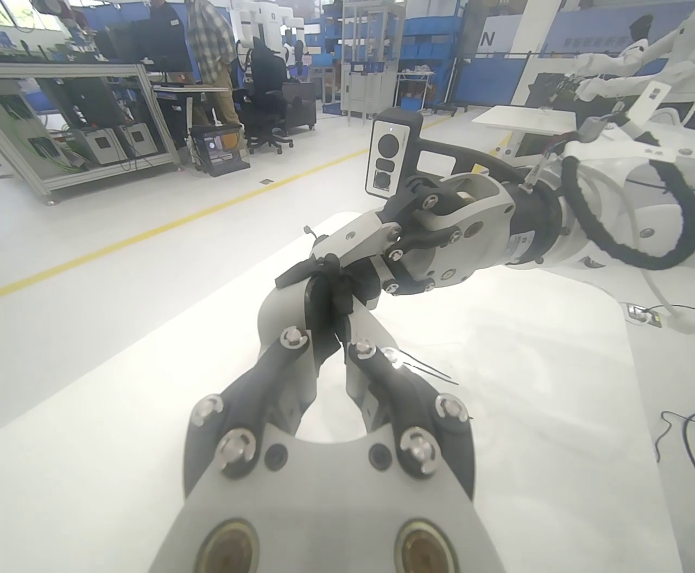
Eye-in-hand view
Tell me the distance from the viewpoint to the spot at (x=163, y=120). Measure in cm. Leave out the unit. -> 244.0
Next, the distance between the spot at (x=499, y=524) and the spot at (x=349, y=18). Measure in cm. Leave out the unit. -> 662.1
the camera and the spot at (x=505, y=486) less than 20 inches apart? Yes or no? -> Yes.
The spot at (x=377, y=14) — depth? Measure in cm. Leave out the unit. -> 436.9
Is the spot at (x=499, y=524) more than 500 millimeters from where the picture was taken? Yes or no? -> No.
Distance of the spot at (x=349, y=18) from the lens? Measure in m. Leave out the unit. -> 4.442
